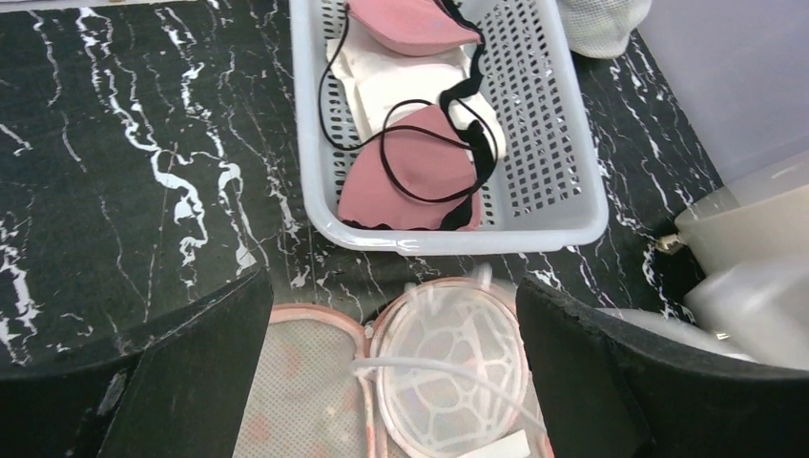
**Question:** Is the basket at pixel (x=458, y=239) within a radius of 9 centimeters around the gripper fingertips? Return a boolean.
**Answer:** False

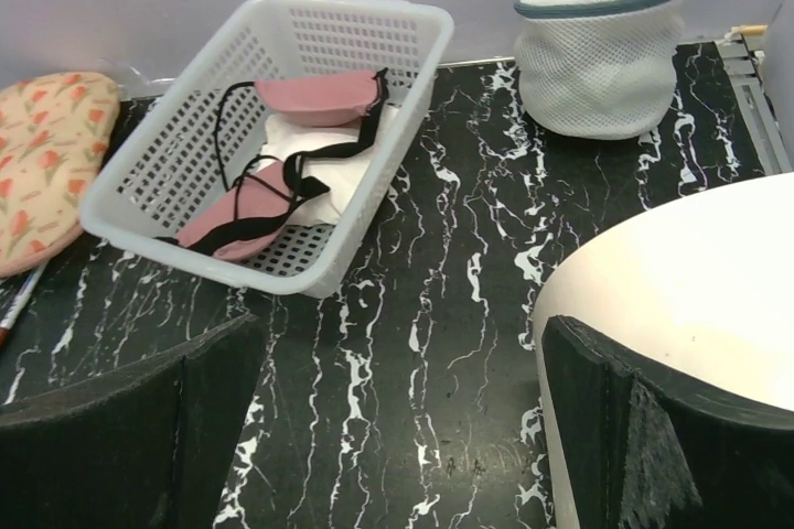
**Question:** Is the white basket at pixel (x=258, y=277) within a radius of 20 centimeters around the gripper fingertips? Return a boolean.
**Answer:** False

